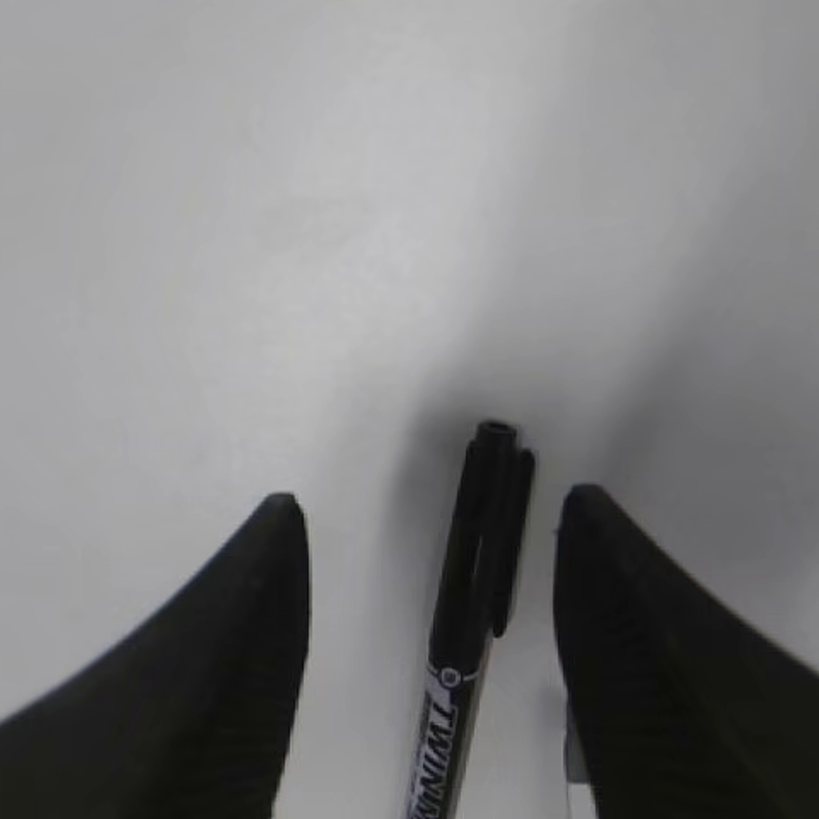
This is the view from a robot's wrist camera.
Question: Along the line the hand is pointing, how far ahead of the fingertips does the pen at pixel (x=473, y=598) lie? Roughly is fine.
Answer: 1 in more.

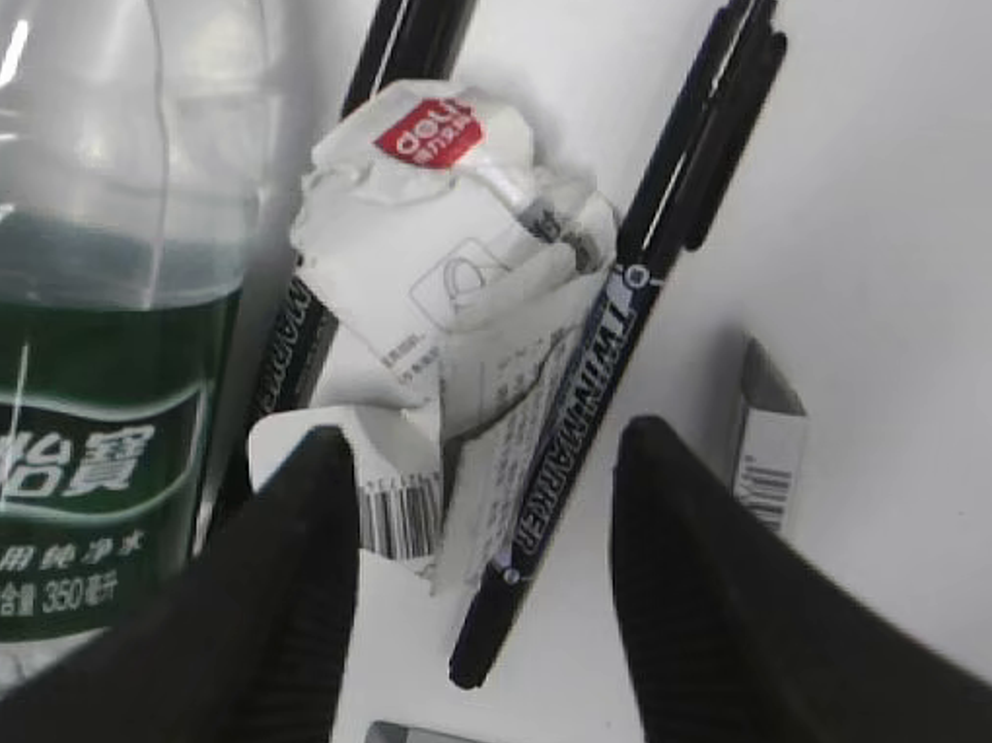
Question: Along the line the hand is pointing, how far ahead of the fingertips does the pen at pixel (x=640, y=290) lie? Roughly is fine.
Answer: 2 in more.

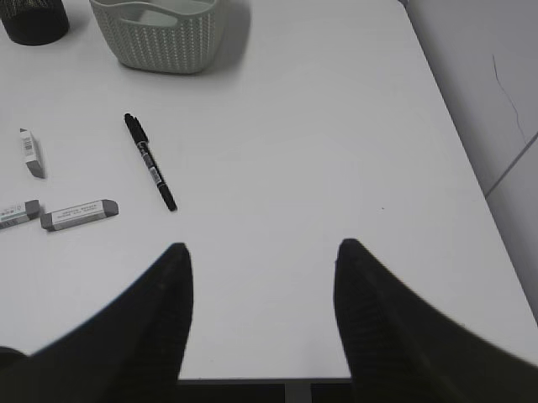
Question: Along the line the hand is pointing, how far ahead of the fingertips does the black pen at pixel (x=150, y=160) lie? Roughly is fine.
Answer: 12 in more.

